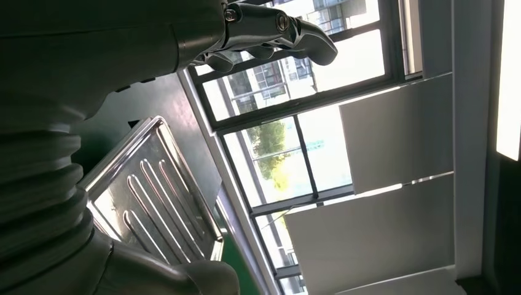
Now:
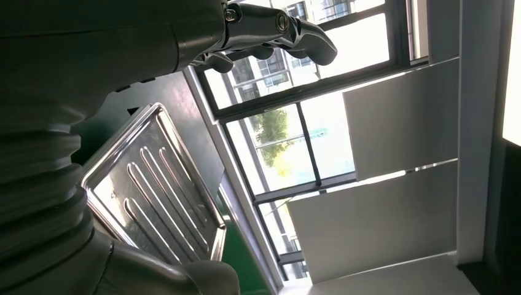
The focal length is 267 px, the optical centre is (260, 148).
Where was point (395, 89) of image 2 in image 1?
[391, 102]
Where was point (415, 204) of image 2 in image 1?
[412, 217]
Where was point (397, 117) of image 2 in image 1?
[393, 130]
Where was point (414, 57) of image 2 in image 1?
[409, 72]
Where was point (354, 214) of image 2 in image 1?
[351, 227]
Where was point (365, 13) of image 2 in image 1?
[360, 29]
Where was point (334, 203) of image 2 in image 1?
[331, 215]
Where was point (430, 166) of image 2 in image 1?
[426, 179]
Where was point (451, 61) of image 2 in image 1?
[444, 76]
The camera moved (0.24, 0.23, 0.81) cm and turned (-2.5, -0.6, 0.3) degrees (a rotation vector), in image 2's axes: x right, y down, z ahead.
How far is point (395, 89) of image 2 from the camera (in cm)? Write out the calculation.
Same point in image 1: (391, 102)
Lens distortion: small
Corrected for the turn = (391, 102) rotated by (2.5, 0.6, -0.3) degrees = (395, 89)
Shift in x = 395 − 395 = 0 px, too small to triangulate
Depth by eye ≈ 260.2 cm
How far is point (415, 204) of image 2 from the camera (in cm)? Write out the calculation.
Same point in image 1: (412, 217)
Lens distortion: small
Corrected for the turn = (412, 217) rotated by (2.5, 0.6, -0.3) degrees = (414, 204)
Shift in x = 414 − 415 = -1 px, too small to triangulate
Depth by eye ≈ 299.8 cm
